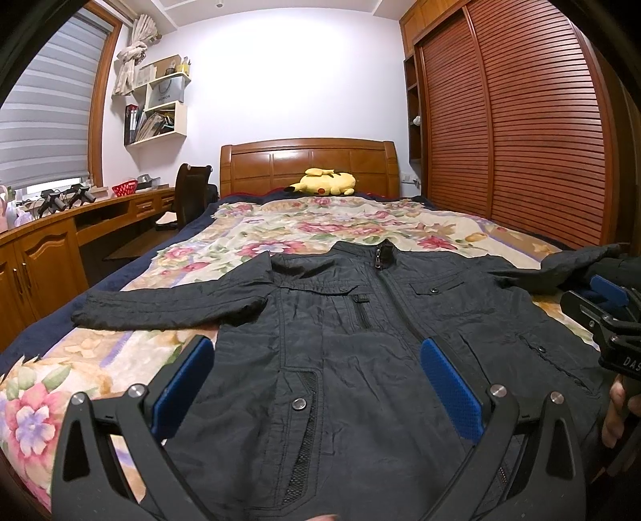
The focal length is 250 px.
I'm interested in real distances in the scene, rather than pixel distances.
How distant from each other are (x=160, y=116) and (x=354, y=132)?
166.9cm

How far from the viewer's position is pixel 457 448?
130 millimetres

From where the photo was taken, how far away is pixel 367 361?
0.259 metres

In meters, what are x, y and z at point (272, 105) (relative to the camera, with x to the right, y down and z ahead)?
(-0.388, -1.344, 1.713)

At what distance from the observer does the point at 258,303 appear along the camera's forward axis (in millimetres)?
377

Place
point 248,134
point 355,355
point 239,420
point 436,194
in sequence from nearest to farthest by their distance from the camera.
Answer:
1. point 239,420
2. point 355,355
3. point 436,194
4. point 248,134

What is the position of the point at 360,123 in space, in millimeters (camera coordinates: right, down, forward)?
(354, -1225, 1835)

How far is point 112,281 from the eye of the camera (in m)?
0.499

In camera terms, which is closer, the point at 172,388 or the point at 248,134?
the point at 172,388

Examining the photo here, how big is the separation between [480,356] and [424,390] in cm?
9.6

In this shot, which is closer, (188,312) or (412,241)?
(188,312)

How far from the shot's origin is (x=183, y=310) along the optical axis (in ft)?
1.215

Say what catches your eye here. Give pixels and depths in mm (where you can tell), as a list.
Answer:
- wooden headboard [309, 160]: 1822 mm
- yellow plush toy [325, 182]: 1665 mm
- slatted wardrobe [521, 120]
- black zip-up jacket [341, 329]: 330 mm
- wooden desk [48, 237]
- floral bedspread [321, 225]

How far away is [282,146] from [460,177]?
4.411ft

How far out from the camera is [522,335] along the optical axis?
254 mm

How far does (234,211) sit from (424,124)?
1480 millimetres

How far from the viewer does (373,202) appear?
163.7 cm

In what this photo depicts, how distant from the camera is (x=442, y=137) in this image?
1.350 metres
